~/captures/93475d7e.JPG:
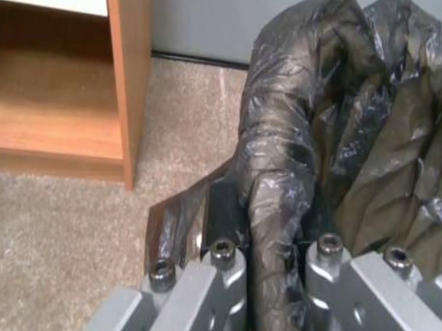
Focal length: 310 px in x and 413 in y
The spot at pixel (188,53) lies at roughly 83cm from the camera.
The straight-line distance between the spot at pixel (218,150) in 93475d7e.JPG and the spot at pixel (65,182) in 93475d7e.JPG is 31cm.
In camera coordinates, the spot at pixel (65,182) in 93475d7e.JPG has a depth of 62cm.
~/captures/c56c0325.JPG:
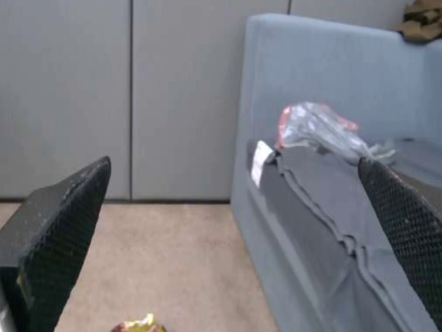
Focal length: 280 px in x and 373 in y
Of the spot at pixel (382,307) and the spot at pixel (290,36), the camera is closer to the spot at pixel (382,307).
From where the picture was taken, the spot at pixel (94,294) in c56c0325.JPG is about 78cm away.
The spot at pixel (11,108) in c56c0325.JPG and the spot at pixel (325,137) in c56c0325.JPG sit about 108cm from each other.
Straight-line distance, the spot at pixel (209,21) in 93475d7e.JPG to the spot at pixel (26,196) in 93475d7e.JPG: 48cm.
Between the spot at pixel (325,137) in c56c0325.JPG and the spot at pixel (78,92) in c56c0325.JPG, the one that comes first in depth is the spot at pixel (325,137) in c56c0325.JPG.
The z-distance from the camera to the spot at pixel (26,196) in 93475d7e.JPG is 59cm.
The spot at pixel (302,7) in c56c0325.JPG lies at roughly 112cm from the camera.
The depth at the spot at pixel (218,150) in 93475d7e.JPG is 70cm.
